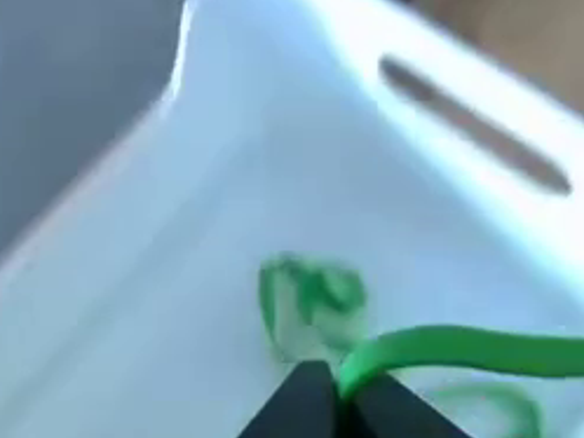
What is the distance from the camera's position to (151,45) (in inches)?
53.20

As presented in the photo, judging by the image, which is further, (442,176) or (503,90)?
(442,176)

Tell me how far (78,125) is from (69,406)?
1149 mm

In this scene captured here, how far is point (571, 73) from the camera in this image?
248 mm

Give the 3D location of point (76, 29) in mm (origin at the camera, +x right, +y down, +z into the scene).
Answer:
(-395, -345, 1396)

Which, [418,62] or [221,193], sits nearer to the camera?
[418,62]

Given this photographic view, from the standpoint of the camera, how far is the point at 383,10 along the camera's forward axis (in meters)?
0.171

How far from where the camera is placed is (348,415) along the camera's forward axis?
87 millimetres

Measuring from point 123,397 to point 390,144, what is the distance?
0.110 metres

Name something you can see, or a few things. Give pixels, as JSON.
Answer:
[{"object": "green rubber band", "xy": [500, 359]}]

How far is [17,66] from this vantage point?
138.8 centimetres

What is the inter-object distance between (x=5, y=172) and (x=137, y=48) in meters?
0.316

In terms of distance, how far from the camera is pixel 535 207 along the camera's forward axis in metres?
0.190

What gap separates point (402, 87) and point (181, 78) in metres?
0.057

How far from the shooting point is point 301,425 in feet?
0.264

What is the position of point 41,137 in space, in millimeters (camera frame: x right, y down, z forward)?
(-439, -142, 1323)

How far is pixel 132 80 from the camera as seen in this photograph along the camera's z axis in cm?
133.1

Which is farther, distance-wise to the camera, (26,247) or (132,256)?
(132,256)
